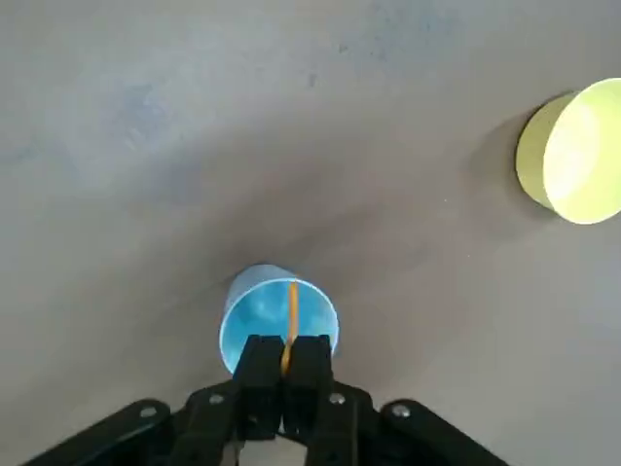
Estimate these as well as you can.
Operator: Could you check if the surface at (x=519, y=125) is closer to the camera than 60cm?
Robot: yes
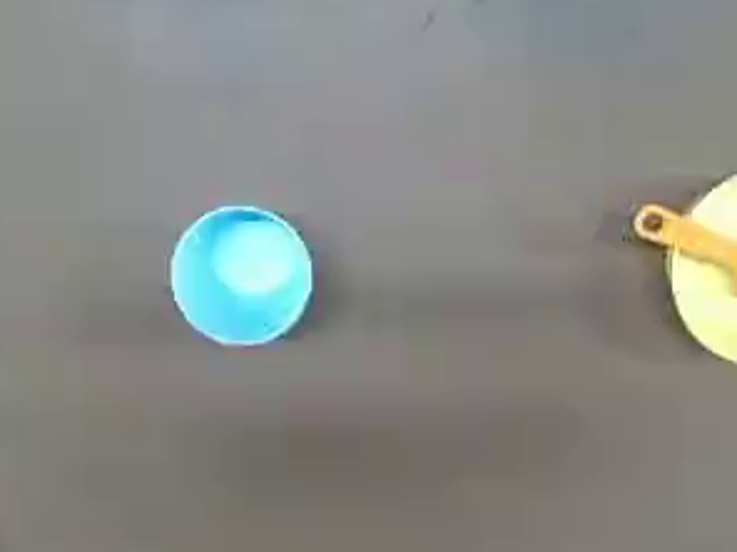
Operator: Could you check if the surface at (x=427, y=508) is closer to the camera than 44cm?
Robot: no
